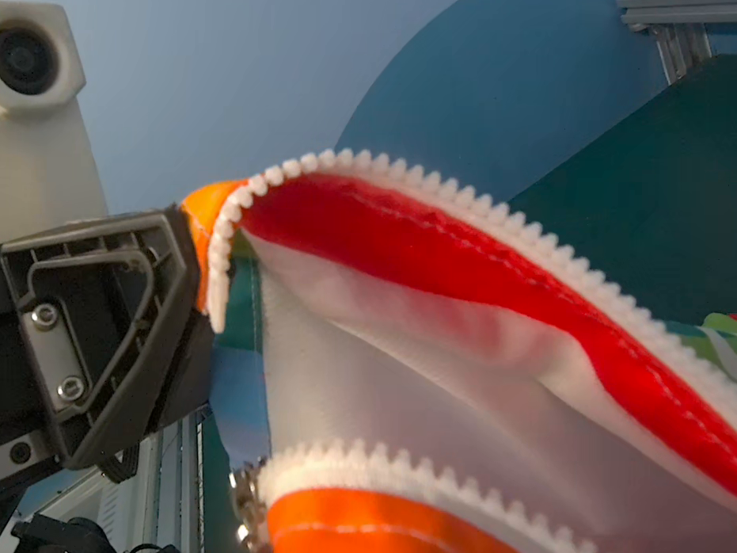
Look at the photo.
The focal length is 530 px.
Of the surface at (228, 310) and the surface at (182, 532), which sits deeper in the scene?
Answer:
the surface at (182, 532)
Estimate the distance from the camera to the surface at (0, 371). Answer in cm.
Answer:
13.5 centimetres
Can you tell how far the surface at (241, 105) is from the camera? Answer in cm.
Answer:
58.4 centimetres
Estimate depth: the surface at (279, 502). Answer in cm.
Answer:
7.8 centimetres
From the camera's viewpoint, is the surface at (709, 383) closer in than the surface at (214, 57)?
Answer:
yes
